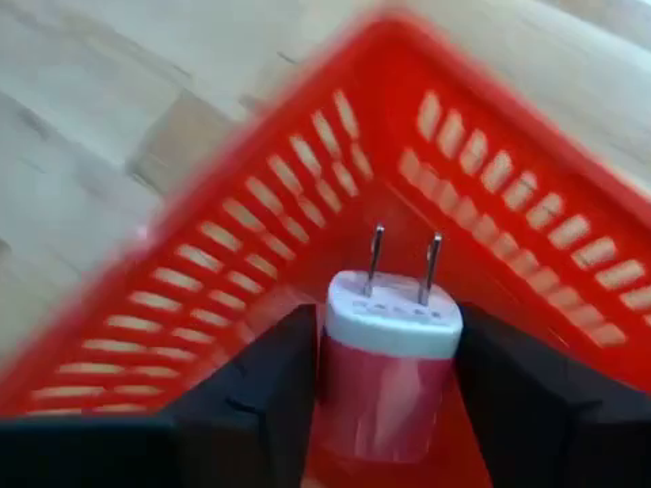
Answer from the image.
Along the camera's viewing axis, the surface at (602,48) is 15 centimetres out.
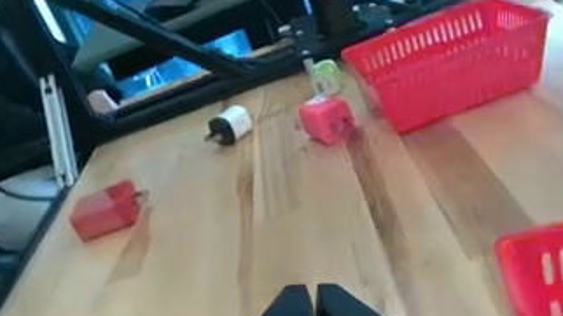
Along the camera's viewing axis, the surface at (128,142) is 74 centimetres out.
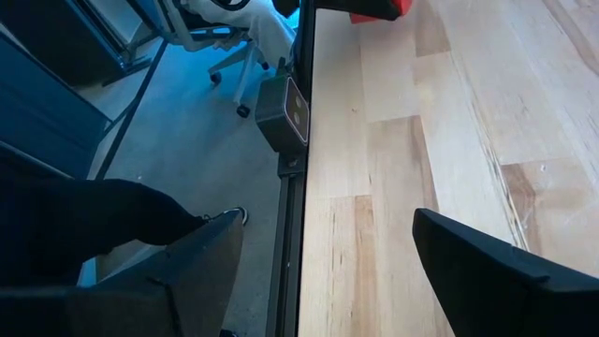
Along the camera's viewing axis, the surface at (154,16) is 248 centimetres out.
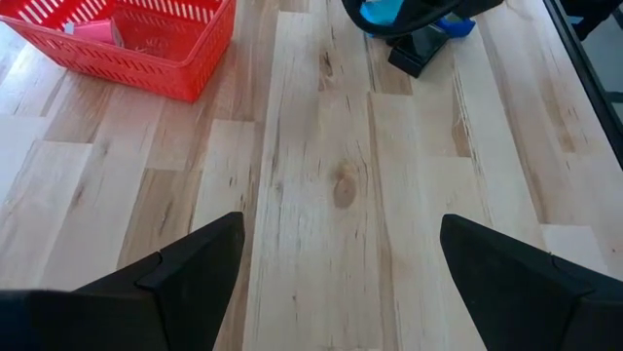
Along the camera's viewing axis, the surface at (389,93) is 29 centimetres out.
